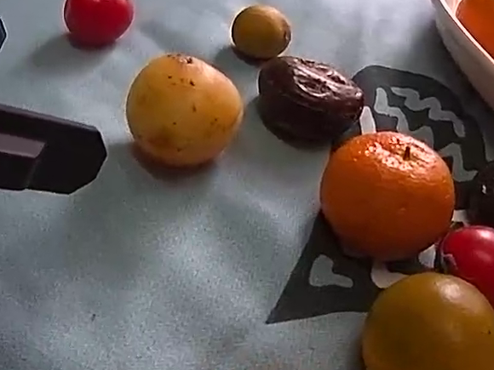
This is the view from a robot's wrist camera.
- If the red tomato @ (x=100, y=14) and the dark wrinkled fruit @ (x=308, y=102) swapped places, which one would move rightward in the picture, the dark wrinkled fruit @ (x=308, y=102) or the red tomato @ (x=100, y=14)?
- the red tomato
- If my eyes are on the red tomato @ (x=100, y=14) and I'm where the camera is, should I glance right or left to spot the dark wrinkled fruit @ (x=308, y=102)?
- right
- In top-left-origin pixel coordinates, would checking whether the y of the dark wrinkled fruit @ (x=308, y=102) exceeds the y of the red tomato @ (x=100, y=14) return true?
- yes
